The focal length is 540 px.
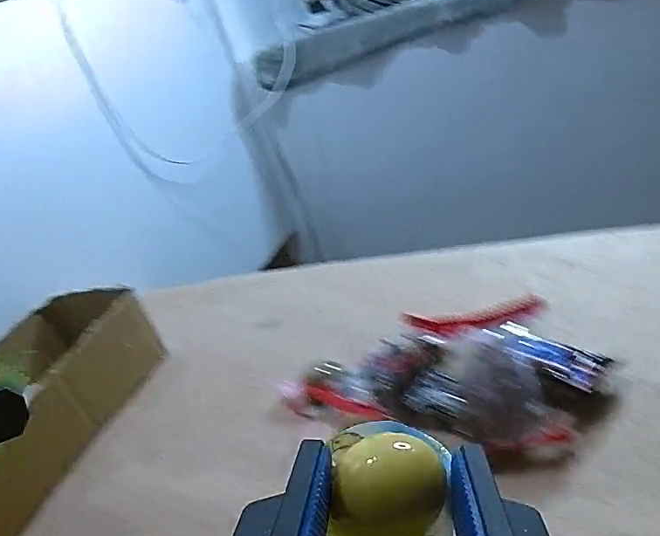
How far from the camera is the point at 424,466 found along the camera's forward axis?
0.356 ft

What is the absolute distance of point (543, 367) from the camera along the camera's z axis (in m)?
0.235

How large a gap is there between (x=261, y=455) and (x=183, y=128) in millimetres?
577

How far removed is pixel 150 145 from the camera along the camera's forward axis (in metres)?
0.684

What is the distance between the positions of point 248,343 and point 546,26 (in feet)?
1.910

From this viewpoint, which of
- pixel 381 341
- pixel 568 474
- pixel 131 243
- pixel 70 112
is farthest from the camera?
pixel 131 243

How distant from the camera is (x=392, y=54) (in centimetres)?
75.4

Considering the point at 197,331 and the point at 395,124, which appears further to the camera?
the point at 395,124

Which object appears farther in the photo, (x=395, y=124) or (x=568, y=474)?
(x=395, y=124)

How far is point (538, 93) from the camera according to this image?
69.6 cm

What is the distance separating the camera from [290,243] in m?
0.973

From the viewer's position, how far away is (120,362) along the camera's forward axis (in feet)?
1.268

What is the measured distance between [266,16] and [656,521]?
39.39 inches

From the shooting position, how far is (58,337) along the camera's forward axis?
1.641ft

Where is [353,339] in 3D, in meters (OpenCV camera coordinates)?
(0.015, 0.047, 0.355)

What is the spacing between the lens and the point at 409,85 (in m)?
0.766

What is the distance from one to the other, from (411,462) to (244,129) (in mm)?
830

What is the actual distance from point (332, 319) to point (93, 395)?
185 mm

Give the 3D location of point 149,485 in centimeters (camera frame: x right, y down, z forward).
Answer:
(-11.0, 12.6, 29.0)

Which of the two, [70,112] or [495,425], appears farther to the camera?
[70,112]

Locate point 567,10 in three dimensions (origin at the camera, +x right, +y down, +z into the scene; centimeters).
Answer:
(31.0, -36.2, 62.4)

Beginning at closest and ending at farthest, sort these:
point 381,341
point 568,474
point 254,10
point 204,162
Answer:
point 568,474
point 381,341
point 204,162
point 254,10

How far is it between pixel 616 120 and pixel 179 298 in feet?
2.020
